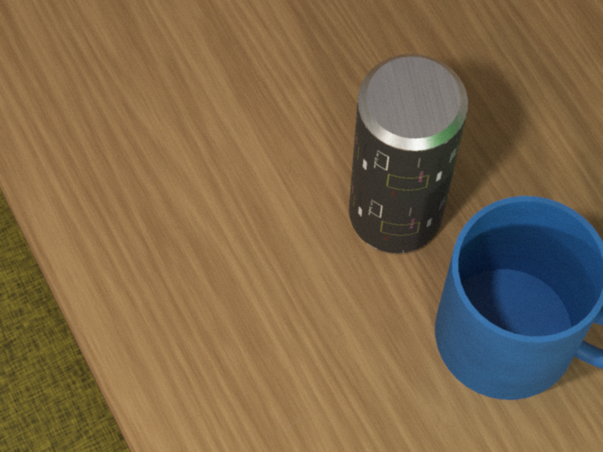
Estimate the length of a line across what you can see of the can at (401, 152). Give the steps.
Physical size ≈ 5.2 cm
Opposite edges: (354, 142), (454, 165)
Size in the image = √((454 − 354)² + (165 − 142)²) = 103 px
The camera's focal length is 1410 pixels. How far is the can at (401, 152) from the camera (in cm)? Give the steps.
Depth = focal length × physical size ÷ size in the image = 1410 × 5.2 ÷ 103 = 71.2 cm
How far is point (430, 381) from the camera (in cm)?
75.8
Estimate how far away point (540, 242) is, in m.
0.74
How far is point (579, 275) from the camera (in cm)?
73.2
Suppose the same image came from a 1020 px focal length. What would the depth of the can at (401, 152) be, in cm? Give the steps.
Depth = focal length × physical size ÷ size in the image = 1020 × 5.2 ÷ 103 = 51.5 cm
